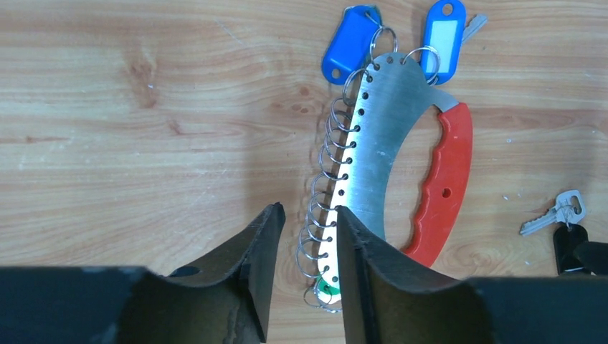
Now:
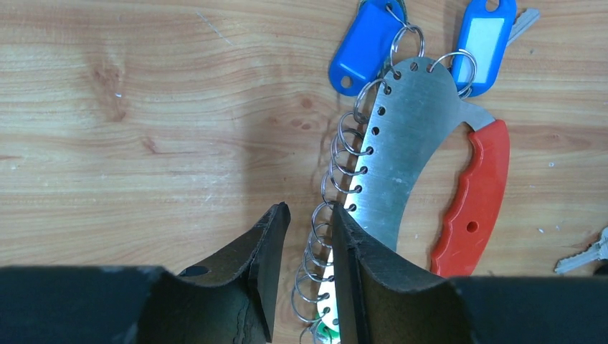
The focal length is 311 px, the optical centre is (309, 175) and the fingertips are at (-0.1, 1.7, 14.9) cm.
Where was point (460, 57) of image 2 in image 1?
[426, 52]
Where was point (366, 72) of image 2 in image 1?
[352, 65]
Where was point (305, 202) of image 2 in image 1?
[305, 174]
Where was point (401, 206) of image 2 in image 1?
[386, 176]
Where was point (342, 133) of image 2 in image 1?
[334, 114]
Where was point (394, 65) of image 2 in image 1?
[374, 59]
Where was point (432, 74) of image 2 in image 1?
[405, 65]
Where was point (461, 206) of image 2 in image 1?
[436, 176]
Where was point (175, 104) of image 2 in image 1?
[196, 93]
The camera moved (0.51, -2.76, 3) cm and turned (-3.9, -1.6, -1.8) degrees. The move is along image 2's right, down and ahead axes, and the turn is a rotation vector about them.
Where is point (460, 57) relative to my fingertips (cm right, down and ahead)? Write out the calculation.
Match in image 1: (426, 52)
Lens distortion: small
With the camera's turn undone = (426, 52) rotated by (3.9, 1.6, 1.8) degrees = (444, 29)
Parallax in y = 29 - 57 = -28 px
Pixels from centre = 29 - 175 = -146 px
Depth = (focal length * move down - pixels from centre * move ahead) / parallax = (311 * (-2.76) - (-146) * 3) / (-28) = (-858.36 - (-438)) / (-28) = -420.36 / (-28) = 15.0 cm
Right of the camera = (x - centre x) * depth / focal length = (460 - 309) * 15.0 / 311 = 7.3 cm
Down from the camera = (y - centre y) * depth / focal length = (57 - 175) * 15.0 / 311 = -5.7 cm
From the fingertips = (right, down, depth) - fingertips = (7.3, -5.7, 15.0) - (-0.1, 1.7, 14.9) = (7.4, -7.4, 0.1) cm
Would the fingertips close on that exact spot? no
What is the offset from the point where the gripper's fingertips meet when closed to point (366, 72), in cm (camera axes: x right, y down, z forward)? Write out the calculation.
Match in image 1: (352, 65)
Lens distortion: small
With the camera's turn undone = (352, 65) rotated by (3.9, 1.6, 1.8) degrees = (366, 42)
Parallax in y = 42 - 72 = -30 px
Pixels from centre = 42 - 175 = -133 px
Depth = (focal length * move down - pixels from centre * move ahead) / parallax = (311 * (-2.76) - (-133) * 3) / (-30) = (-858.36 - (-399)) / (-30) = -459.36 / (-30) = 15.3 cm
Right of the camera = (x - centre x) * depth / focal length = (366 - 309) * 15.3 / 311 = 2.8 cm
Down from the camera = (y - centre y) * depth / focal length = (72 - 175) * 15.3 / 311 = -5.1 cm
From the fingertips = (right, down, depth) - fingertips = (2.8, -5.1, 15.3) - (-0.1, 1.7, 14.9) = (2.9, -6.8, 0.4) cm
Would the fingertips close on that exact spot? no
